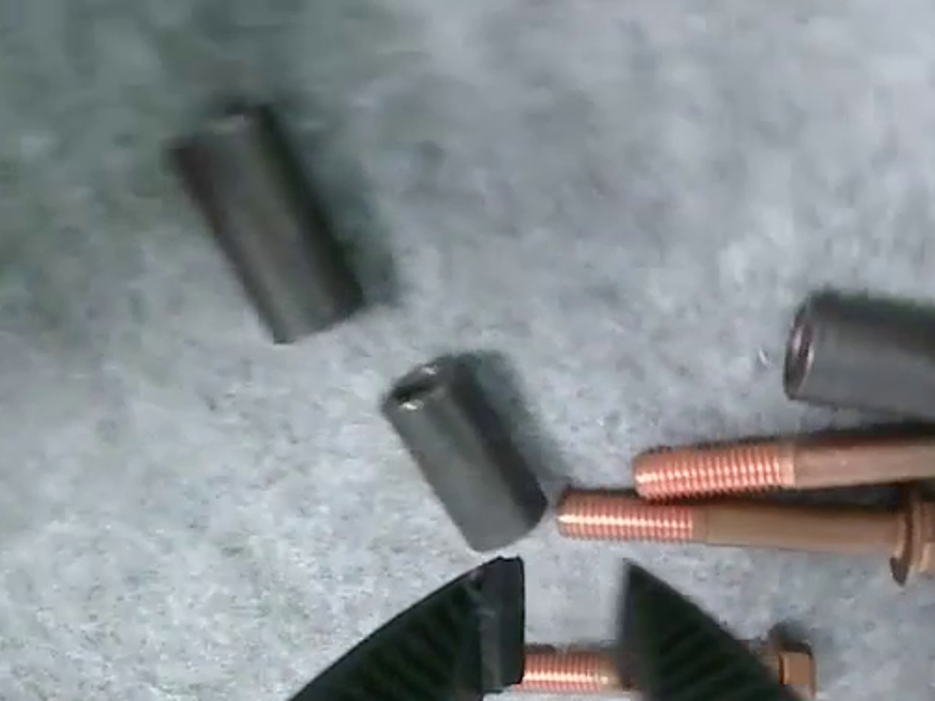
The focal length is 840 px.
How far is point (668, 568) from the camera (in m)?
0.179
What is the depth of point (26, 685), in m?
0.213
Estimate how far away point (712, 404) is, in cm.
15.7
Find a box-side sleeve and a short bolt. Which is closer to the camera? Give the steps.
Box-side sleeve: at (902, 359), depth: about 13.4 cm
Short bolt: at (571, 666), depth: about 18.7 cm
Depths: 13.4 < 18.7
Closer: box-side sleeve
